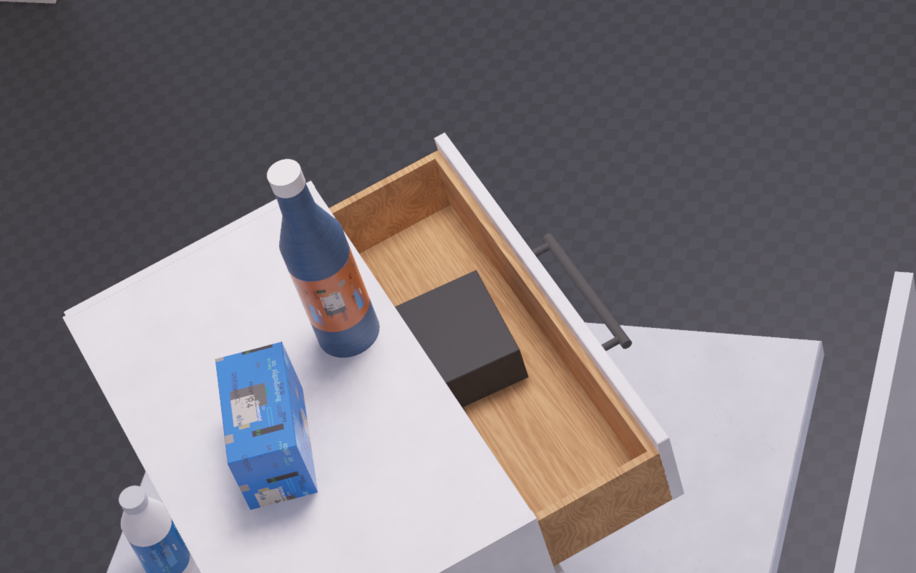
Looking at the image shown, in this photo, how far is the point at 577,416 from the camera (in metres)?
2.489

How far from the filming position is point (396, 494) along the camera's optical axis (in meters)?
2.352

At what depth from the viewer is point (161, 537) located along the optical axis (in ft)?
9.623

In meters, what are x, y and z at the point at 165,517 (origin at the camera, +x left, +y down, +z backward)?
(0.324, 0.256, -2.933)

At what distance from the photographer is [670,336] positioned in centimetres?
306.6

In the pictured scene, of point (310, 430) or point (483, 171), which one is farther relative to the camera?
point (483, 171)

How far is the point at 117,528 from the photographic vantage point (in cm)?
412.5

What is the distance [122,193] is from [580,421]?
2222mm

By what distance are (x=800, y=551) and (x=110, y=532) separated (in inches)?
42.44

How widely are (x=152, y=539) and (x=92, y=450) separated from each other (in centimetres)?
133.0

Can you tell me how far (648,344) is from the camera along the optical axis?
10.060ft

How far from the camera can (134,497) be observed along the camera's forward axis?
2907 millimetres

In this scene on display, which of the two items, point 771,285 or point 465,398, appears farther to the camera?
point 771,285

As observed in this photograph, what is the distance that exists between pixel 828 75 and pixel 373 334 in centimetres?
208.9

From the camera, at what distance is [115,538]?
13.497 feet

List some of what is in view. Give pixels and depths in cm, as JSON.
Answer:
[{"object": "box", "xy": [265, 425], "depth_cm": 233.7}]

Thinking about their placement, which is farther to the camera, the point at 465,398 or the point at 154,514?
the point at 154,514

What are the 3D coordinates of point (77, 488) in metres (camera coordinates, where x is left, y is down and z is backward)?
(0.603, 0.320, -4.191)
